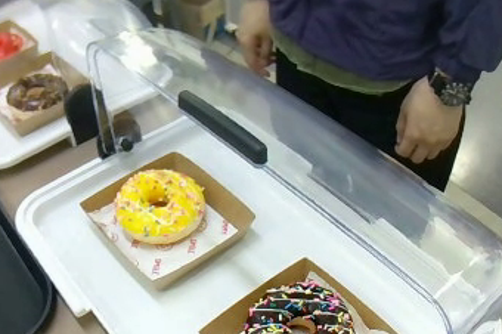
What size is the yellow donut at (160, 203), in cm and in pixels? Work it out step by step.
Physical span: about 9.4 cm
Opposite edges: (115, 206), (204, 206)
Apparent span = 204 - 115 = 89 px
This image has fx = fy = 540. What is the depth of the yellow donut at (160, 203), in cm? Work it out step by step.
Distance = focal length * physical span / apparent span = 540 * 9.4 / 89 = 57.0 cm
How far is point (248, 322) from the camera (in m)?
0.472
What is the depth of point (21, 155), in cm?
69.5
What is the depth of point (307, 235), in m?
0.551
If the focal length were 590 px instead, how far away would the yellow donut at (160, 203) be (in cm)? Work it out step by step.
Distance = focal length * physical span / apparent span = 590 * 9.4 / 89 = 62.3 cm
